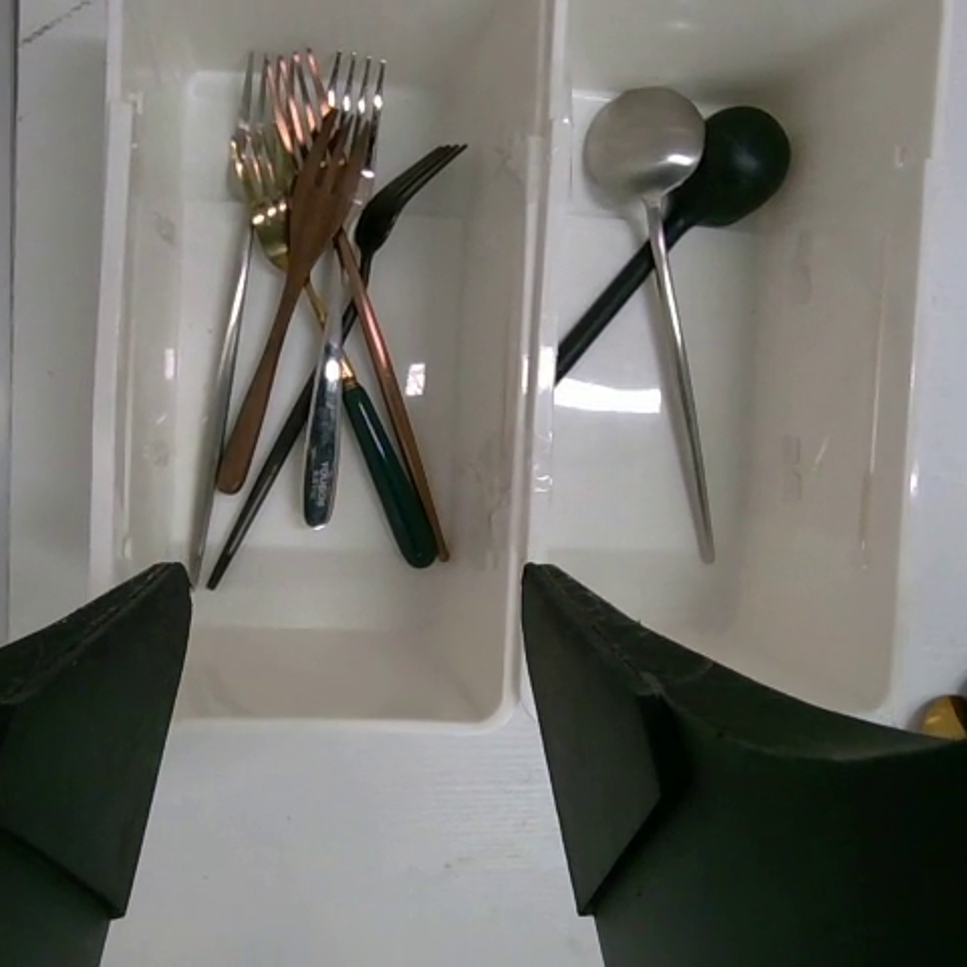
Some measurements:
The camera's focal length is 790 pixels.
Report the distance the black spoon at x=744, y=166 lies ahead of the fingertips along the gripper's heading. Approximately 9 inches
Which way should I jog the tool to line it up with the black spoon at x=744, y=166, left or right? Right
